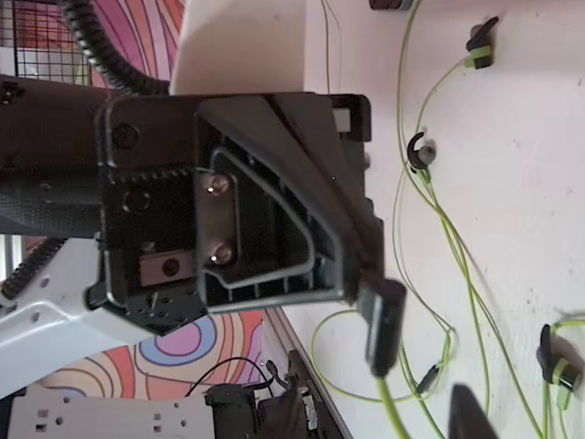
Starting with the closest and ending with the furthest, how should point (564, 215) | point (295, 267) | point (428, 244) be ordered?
point (295, 267) < point (564, 215) < point (428, 244)

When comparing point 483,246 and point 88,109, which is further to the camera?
point 483,246

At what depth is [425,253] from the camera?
14.68 inches

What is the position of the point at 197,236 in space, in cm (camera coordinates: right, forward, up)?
(-3.4, 20.0, -0.4)

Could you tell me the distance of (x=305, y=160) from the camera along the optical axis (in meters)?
0.139

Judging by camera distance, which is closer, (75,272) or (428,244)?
(75,272)

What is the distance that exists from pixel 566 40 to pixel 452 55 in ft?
0.337

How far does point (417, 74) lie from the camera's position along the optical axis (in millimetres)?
365

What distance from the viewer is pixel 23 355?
0.341 meters

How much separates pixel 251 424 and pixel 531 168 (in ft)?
1.512

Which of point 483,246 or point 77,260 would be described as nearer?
point 483,246

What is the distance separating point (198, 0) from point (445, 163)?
0.722 ft

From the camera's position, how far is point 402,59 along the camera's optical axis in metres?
0.386

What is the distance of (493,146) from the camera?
28.3cm

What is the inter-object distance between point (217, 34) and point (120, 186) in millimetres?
60

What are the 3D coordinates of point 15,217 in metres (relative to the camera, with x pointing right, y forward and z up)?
(-0.124, 0.254, 0.004)

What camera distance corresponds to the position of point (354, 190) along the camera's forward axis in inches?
5.09

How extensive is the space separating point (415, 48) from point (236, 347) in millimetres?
681

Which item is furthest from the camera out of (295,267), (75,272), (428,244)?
(428,244)

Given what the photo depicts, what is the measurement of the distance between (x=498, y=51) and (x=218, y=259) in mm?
204

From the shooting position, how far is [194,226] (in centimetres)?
19.9

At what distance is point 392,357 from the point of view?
0.379 feet

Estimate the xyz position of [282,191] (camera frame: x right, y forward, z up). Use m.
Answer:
(-0.002, 0.140, 0.008)
